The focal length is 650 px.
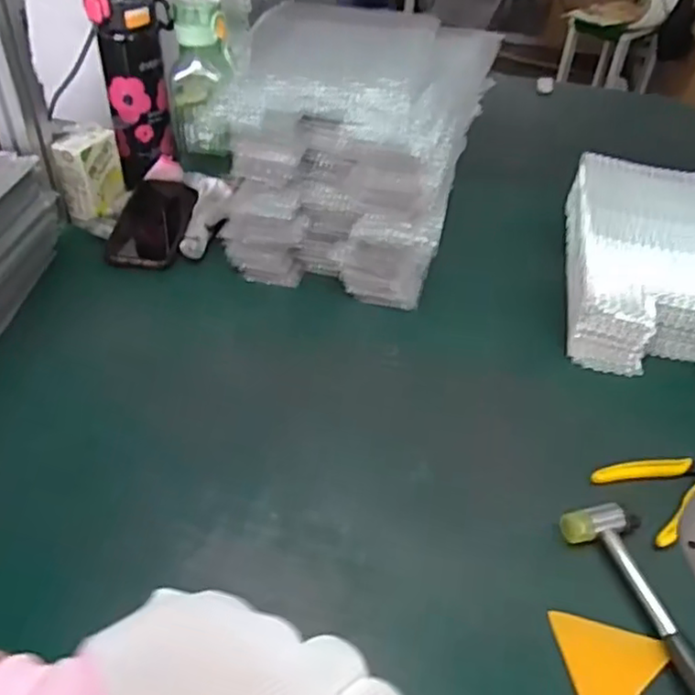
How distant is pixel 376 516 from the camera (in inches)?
20.87

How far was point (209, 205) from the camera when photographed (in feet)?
2.643

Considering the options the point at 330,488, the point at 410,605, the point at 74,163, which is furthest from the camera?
the point at 74,163

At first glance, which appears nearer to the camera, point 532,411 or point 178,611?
point 178,611

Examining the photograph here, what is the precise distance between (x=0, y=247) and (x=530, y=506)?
1.859 feet

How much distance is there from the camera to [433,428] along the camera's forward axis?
59.5 cm

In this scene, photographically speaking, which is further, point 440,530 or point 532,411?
point 532,411

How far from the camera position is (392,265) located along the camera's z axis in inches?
26.93

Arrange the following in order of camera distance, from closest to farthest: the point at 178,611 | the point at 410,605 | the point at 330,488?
the point at 178,611 < the point at 410,605 < the point at 330,488

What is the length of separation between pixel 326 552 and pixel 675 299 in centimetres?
43.2

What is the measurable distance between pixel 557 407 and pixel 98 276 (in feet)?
1.669

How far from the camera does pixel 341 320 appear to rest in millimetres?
698

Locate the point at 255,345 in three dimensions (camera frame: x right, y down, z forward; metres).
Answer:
(-0.094, -0.002, 0.662)

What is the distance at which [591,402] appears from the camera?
63.1 cm

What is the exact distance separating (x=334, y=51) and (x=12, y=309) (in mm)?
507

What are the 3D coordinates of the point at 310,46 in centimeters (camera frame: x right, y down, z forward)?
(-4.7, -38.0, 83.5)

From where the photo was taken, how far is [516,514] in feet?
1.788

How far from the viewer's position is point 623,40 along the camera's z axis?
2.255 meters

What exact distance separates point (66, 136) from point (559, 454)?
64.5 centimetres

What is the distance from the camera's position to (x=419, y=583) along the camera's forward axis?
19.61 inches

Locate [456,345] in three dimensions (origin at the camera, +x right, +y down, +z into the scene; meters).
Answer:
(0.113, -0.002, 0.686)

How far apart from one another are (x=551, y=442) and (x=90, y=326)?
459 millimetres

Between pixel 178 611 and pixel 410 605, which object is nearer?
pixel 178 611
